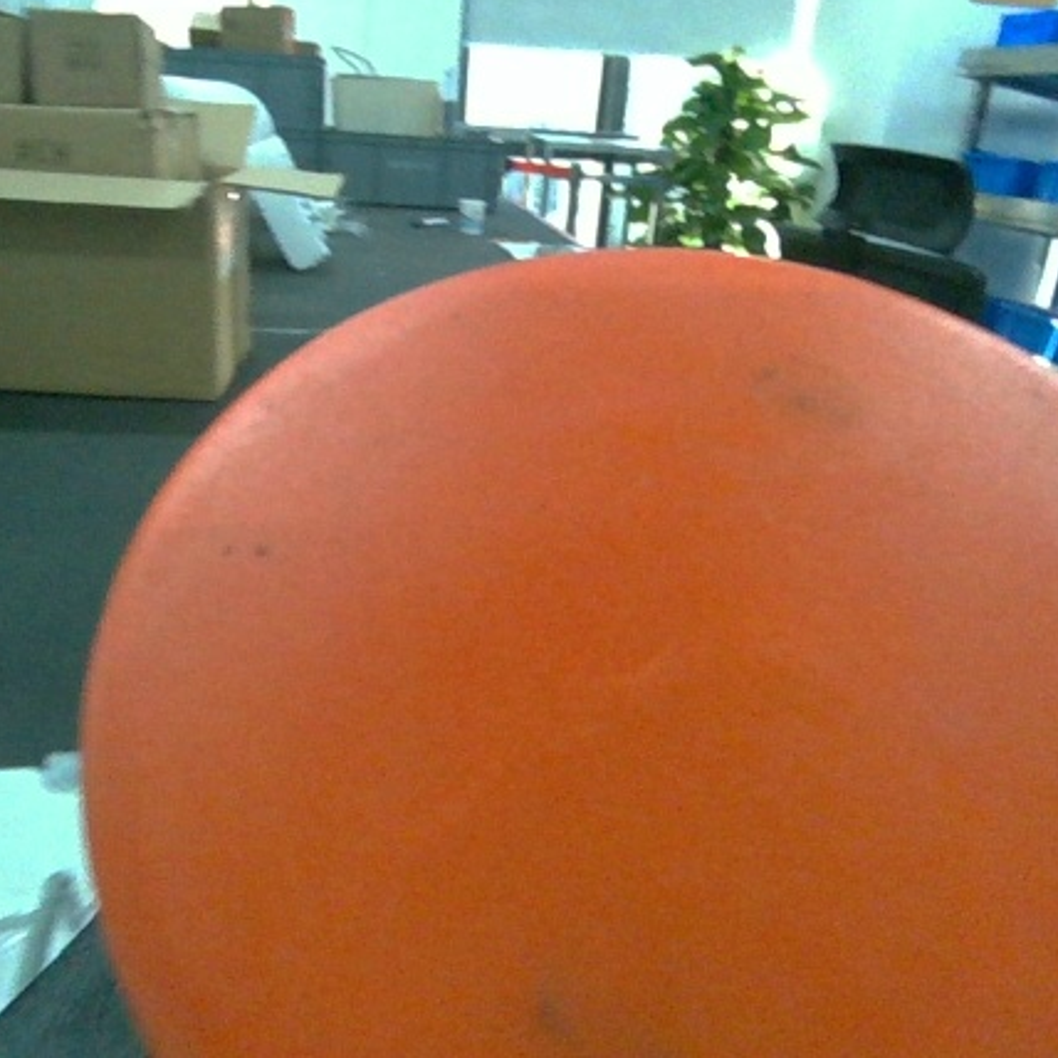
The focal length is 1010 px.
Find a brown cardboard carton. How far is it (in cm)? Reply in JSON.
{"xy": [90, 58], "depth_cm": 107.0}
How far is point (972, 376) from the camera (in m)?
0.074
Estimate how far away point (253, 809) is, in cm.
6.1
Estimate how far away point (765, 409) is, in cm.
7.1
